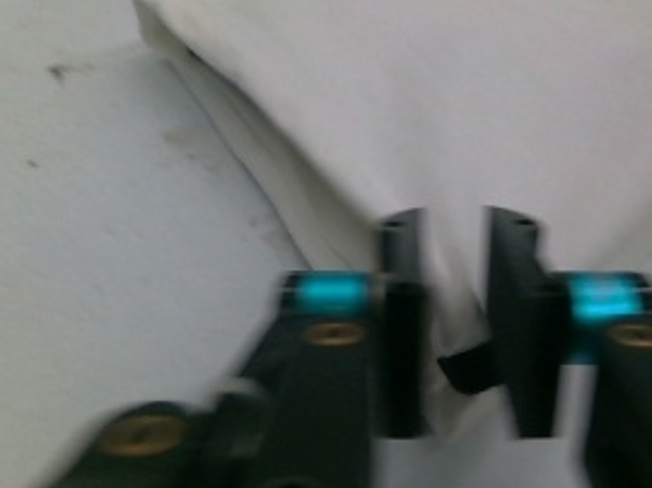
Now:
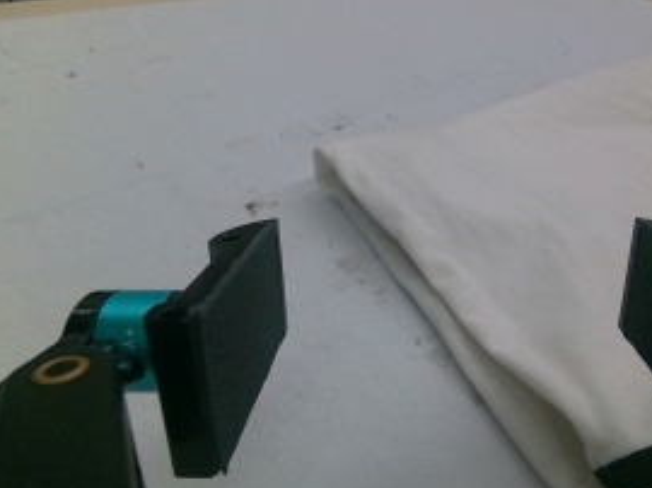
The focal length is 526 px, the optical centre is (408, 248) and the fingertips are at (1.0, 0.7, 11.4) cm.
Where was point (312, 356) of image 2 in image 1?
[121, 243]
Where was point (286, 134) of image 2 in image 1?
out of view
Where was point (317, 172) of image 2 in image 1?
[142, 27]
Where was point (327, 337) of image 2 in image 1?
[141, 220]
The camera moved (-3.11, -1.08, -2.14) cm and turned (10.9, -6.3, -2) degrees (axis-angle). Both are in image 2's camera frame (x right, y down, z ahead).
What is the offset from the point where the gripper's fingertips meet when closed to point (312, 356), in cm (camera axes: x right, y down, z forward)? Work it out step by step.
In image 1: (121, 243)
Lens distortion: small
Corrected for the turn = (121, 243) rotated by (-10.9, 6.3, 2) degrees = (187, 333)
Parallax in x = 187 - 312 = -125 px
Pixels from centre = 187 - 408 = -221 px
Depth = (focal length × move right - pixels from centre × move ahead) / parallax = (526 × (-3.11) - (-221) × (-2.14)) / (-125) = (-1635.86 - 472.94) / (-125) = -2108.8 / (-125) = 16.9 cm
Right of the camera = (x - centre x) × depth / focal length = (312 - 408) × 16.9 / 526 = -3.1 cm
Down from the camera = (y - centre y) × depth / focal length = (356 - 248) × 16.9 / 526 = 3.5 cm
From the fingertips = (right, down, depth) - fingertips = (-3.1, 3.5, 16.9) - (1.0, 0.7, 11.4) = (-4.1, 2.8, 5.5) cm
Would the fingertips close on that exact spot? no
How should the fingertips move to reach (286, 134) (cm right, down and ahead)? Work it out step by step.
In image 1: out of view, so can't triangulate
Estimated depth ≈ 26.1 cm
Right of the camera = (x - centre x) × depth / focal length = (286 - 408) × 26.1 / 526 = -6.1 cm
Down from the camera = (y - centre y) × depth / focal length = (134 - 248) × 26.1 / 526 = -5.7 cm
From the fingertips = (right, down, depth) - fingertips = (-6.1, -5.7, 26.1) - (1.0, 0.7, 11.4) = (-7.1, -6.4, 14.7) cm
Would the fingertips close on that exact spot? no
